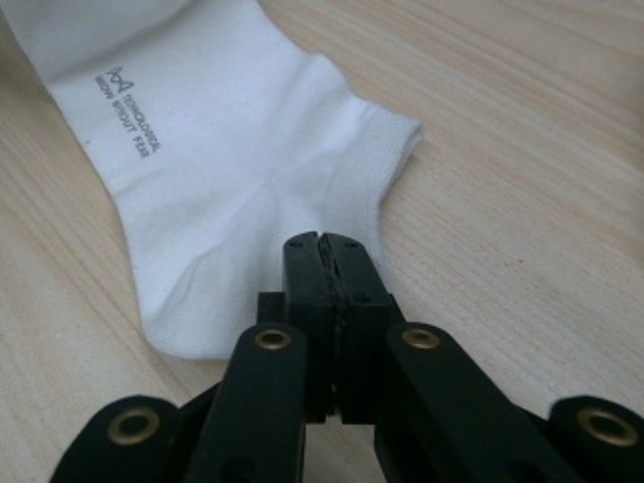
Need the farther of the spot at x=467, y=282 and the spot at x=222, y=278 from the camera.
(a) the spot at x=222, y=278 (b) the spot at x=467, y=282
Answer:
b
How far away does the spot at x=550, y=190 sit from the point where this was shot?
(a) 13.1 cm (b) 9.0 cm
Answer:
a
Is the spot at x=99, y=25 nearer to the camera than the spot at x=467, y=339, or the other way round?
(a) the spot at x=467, y=339 (b) the spot at x=99, y=25
Answer:
a
What's the spatial distance between the spot at x=323, y=99 and the spot at x=467, y=282?
(a) 6.5 cm (b) 12.8 cm (c) 1.7 cm (d) 3.3 cm
Answer:
a
How far from the camera would you say the spot at x=323, y=99 is?
(a) 7.7 cm (b) 12.8 cm
Answer:
b
What is the distance between the camera and the spot at x=31, y=308?
(a) 11.3 cm (b) 17.1 cm
Answer:
a
Distance, the spot at x=31, y=308 to the spot at x=99, y=25?
(a) 10.0 cm (b) 17.4 cm (c) 30.2 cm (d) 5.8 cm
Answer:
a
